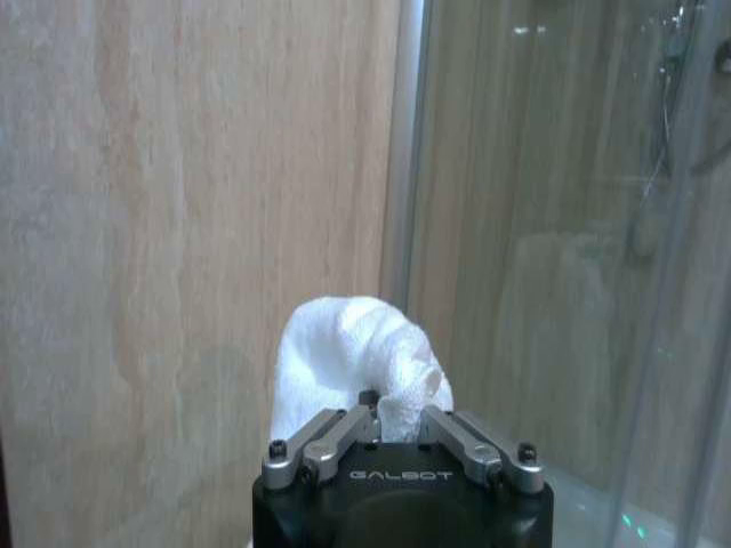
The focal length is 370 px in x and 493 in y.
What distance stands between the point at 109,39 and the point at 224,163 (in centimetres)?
12.0

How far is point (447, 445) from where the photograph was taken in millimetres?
151

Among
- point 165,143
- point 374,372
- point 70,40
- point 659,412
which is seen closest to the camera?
point 374,372

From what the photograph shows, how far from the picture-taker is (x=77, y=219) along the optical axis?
0.948ft

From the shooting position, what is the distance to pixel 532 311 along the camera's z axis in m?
0.551

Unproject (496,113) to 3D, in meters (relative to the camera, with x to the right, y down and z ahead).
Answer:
(0.182, -0.182, 0.549)

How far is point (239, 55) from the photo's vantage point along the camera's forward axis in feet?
1.238

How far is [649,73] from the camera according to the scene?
461 millimetres

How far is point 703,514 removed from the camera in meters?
0.472

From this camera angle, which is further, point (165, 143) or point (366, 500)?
point (165, 143)

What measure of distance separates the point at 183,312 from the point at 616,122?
54.6 cm

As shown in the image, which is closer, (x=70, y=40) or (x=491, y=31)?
(x=70, y=40)

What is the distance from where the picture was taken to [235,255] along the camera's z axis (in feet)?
1.351

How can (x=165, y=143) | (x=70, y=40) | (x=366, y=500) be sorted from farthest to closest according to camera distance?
(x=165, y=143)
(x=70, y=40)
(x=366, y=500)

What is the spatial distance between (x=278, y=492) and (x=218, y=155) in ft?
1.039

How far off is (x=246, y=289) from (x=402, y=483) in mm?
344

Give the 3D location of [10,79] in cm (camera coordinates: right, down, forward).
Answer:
(-24.3, -10.0, 24.9)

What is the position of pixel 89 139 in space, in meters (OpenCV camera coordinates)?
(-0.219, -0.080, 0.286)

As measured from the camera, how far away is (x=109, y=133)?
0.971 feet

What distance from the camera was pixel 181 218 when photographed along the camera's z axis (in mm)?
354

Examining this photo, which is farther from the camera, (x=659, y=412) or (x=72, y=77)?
(x=659, y=412)

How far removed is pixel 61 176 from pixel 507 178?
0.517m

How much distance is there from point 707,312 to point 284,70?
0.542 meters
